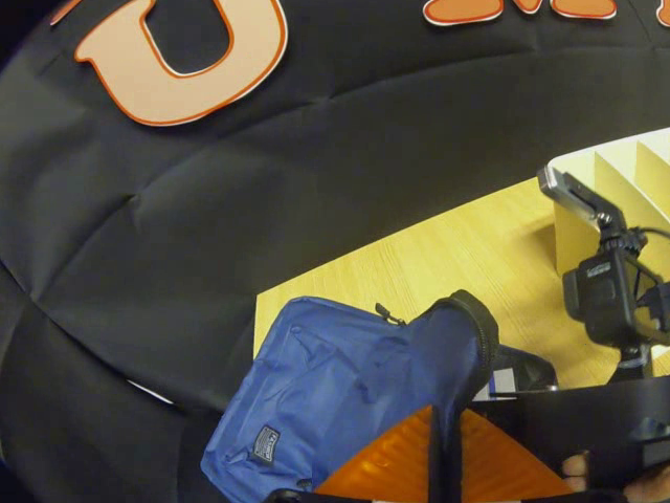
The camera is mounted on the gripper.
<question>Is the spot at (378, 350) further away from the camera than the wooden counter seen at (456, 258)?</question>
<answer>No</answer>
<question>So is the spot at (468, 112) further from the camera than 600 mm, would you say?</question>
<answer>No</answer>
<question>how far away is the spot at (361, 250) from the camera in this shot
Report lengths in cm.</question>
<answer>64.5 cm, roughly.</answer>
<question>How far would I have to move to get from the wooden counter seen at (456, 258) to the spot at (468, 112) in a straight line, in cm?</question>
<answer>~27.4 cm</answer>
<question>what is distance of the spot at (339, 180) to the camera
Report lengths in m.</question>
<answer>The spot at (339, 180) sits about 0.536 m away.</answer>
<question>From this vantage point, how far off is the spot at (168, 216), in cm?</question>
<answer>Its depth is about 52.4 cm.</answer>
